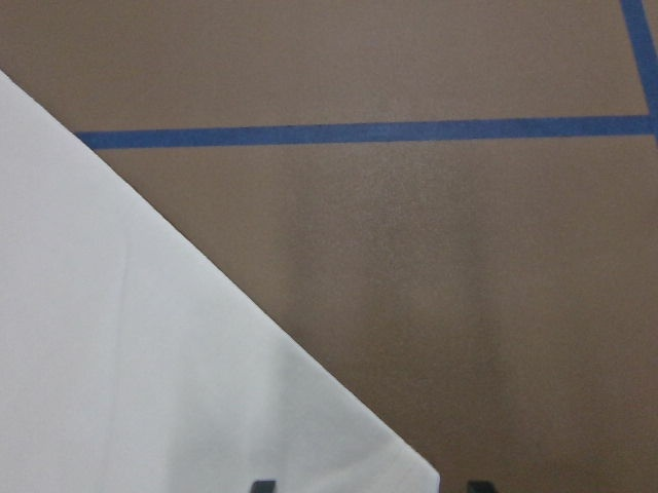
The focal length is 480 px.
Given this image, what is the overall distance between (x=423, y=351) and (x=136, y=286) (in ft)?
0.386

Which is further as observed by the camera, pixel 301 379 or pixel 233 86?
pixel 233 86

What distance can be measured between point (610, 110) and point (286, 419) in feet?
0.609

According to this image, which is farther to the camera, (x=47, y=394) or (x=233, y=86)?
(x=233, y=86)

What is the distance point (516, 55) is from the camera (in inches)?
8.69

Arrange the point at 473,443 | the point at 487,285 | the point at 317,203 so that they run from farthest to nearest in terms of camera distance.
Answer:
1. the point at 317,203
2. the point at 487,285
3. the point at 473,443

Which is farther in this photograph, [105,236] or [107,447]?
[105,236]

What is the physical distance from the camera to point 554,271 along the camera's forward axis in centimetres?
18.1

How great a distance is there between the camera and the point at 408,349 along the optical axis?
6.91 inches

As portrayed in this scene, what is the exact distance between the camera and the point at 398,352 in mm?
175

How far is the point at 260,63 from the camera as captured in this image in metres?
0.235

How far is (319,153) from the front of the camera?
21.1 cm

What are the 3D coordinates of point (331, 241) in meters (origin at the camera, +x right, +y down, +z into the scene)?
(0.001, -0.001, 0.195)

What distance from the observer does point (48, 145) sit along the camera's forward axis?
0.227 m

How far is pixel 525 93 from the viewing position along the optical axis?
0.212m

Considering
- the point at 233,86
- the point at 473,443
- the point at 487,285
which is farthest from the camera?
the point at 233,86

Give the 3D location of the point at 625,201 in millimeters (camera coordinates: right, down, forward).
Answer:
(117, -17, 189)

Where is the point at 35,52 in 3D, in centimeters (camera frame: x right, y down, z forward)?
(-15.8, -10.3, 25.3)

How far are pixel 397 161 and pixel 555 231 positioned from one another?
0.229ft

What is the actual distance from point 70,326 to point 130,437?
0.053 metres

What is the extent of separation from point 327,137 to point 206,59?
0.080m

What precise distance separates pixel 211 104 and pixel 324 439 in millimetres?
159

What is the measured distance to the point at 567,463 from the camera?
0.514 feet
